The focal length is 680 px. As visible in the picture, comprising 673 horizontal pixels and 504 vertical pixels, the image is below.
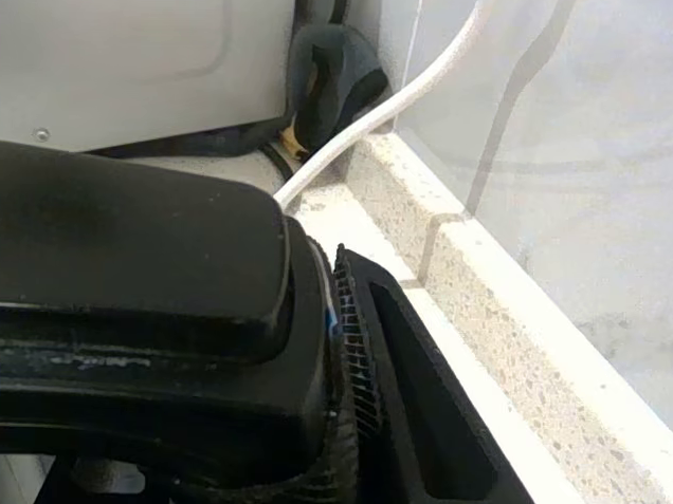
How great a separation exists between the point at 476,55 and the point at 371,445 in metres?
0.281

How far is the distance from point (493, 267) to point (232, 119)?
7.61 inches

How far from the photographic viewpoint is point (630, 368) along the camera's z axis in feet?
0.939

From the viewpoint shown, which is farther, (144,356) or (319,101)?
(319,101)

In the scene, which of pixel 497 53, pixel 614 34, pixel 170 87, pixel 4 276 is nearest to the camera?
pixel 4 276

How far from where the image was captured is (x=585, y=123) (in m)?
0.288

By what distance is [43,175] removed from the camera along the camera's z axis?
0.080 metres

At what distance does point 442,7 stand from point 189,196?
0.302 meters

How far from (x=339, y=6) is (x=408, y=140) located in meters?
0.092

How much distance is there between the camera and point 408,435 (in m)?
0.084

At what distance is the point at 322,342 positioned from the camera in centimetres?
7.5

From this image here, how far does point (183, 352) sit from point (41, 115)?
0.347m

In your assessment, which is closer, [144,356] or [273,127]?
[144,356]

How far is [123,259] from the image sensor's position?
7.0 centimetres

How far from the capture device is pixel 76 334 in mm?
63

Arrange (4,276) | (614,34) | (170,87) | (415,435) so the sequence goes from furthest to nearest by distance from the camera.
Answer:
(170,87), (614,34), (415,435), (4,276)

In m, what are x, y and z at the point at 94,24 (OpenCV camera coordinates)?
(-0.126, -0.120, 0.352)

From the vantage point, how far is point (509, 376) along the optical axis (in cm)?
33.0

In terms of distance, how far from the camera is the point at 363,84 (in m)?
0.408

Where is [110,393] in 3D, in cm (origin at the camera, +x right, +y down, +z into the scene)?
(-2.1, 1.3, 6.1)

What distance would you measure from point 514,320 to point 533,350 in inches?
0.63

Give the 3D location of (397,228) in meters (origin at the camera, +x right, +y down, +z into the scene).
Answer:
(0.032, -0.012, 0.400)

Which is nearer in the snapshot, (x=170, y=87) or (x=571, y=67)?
(x=571, y=67)
